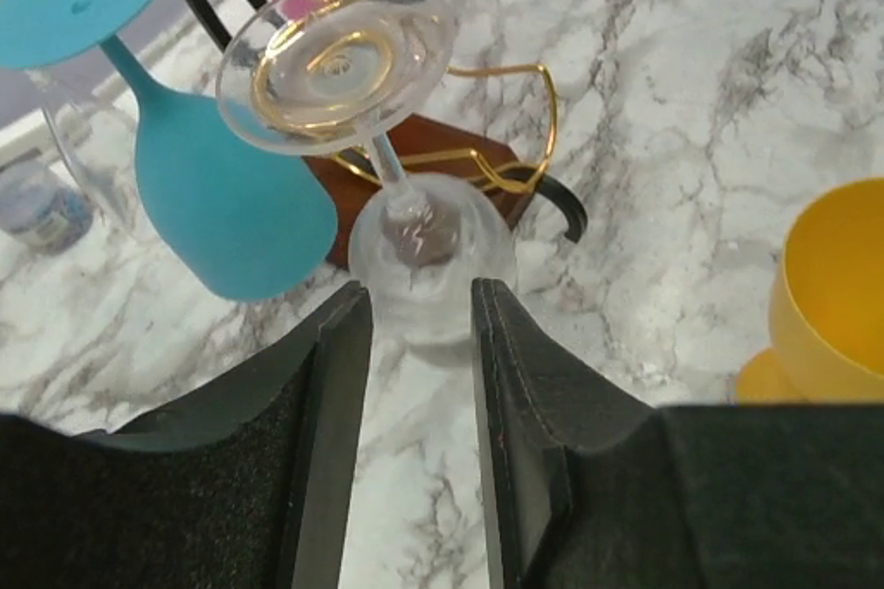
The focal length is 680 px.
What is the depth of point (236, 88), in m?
0.188
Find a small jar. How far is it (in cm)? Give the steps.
Position in the image: (26, 202)
Edge pixels: (14, 236), (59, 180)
Apparent span = √((59 - 14)² + (236 - 180)²) = 72 px
True span ≈ 5.4 cm
Distance = focal length · true span / apparent span = 680 · 5.4 / 72 = 51.0 cm
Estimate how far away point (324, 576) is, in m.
0.093
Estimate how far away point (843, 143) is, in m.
0.455
